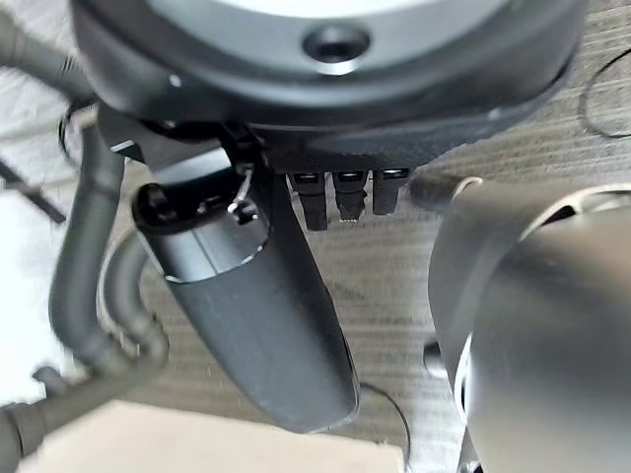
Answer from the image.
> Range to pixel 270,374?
I'd say 94 millimeters.
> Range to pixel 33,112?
I'd say 860 millimeters.
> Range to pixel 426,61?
I'd say 50 millimeters.
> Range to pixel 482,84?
I'd say 54 millimeters.
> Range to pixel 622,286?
I'd say 140 millimeters.
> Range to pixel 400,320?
I'd say 631 millimeters.
